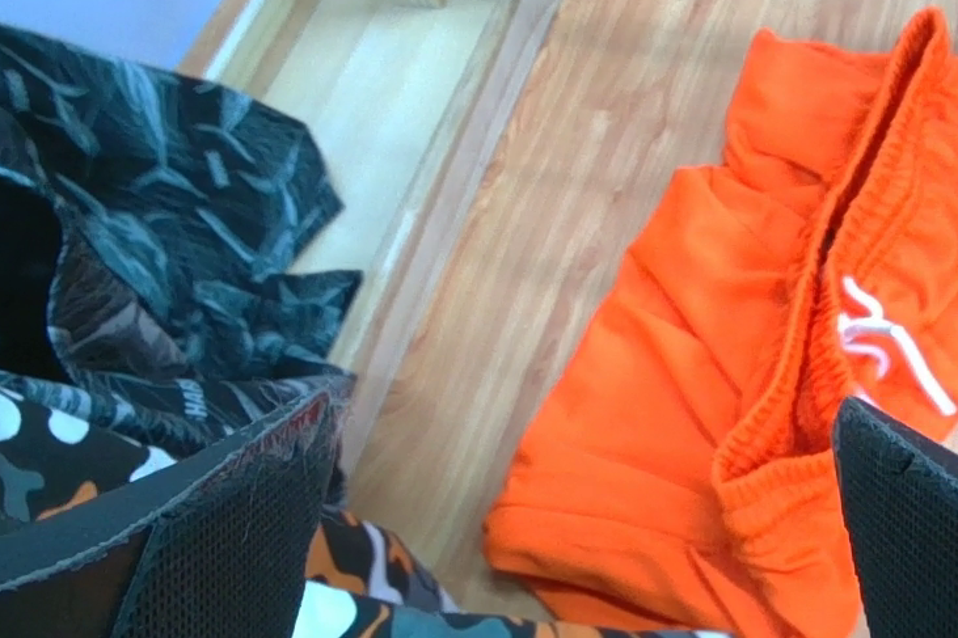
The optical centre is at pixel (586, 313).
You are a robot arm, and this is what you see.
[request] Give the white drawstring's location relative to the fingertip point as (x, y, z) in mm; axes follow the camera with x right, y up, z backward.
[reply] [138, 12, -291]
